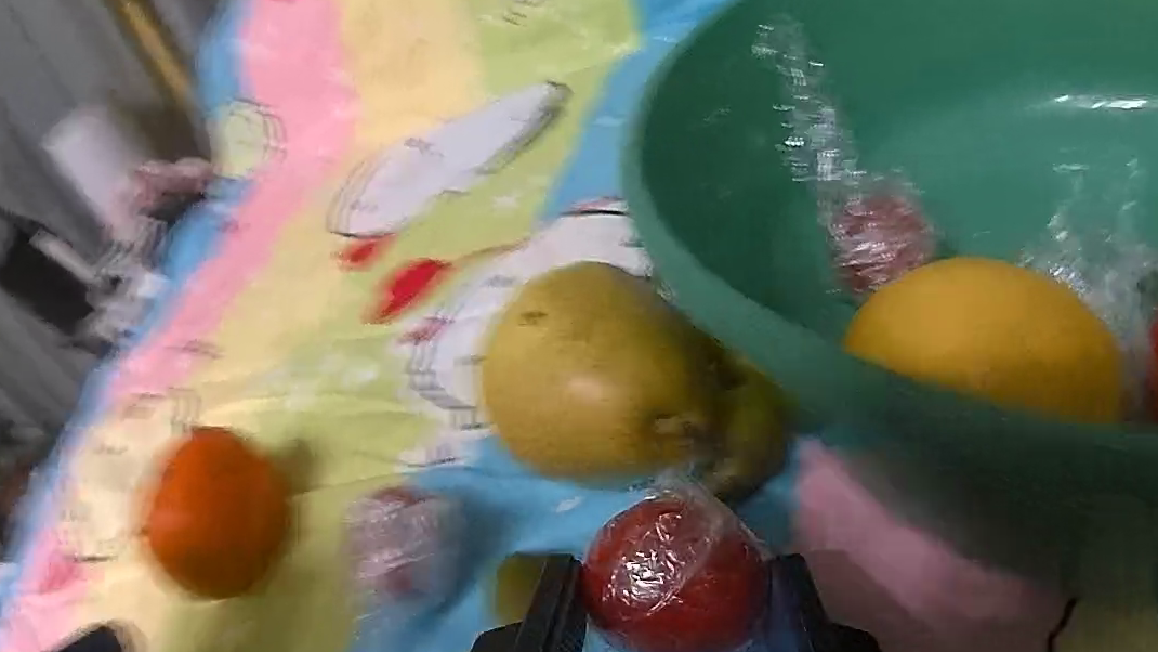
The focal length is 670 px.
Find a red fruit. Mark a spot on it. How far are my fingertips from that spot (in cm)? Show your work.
Where the fingertips would meet: pixel (678, 586), depth ≈ 12.9 cm
Red fruit: pixel (675, 582), depth ≈ 11.0 cm
Forward = object depth − fingertip depth = 11.0 − 12.9 = -1.9 cm
Right of the fingertips ≈ -0.1 cm
Down from the fingertips ≈ -0.6 cm
Distance = √(forward² + right² + down²) = √((-1.9)² + (-0.1)² + (-0.6)²) = 2.0 cm
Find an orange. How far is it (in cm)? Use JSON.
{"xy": [219, 509], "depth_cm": 18.6}
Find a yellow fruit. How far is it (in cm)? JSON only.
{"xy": [988, 328], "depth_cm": 9.9}
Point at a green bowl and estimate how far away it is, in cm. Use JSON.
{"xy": [939, 74], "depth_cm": 18.7}
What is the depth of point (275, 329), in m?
0.32
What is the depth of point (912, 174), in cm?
19.2
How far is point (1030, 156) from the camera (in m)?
0.18
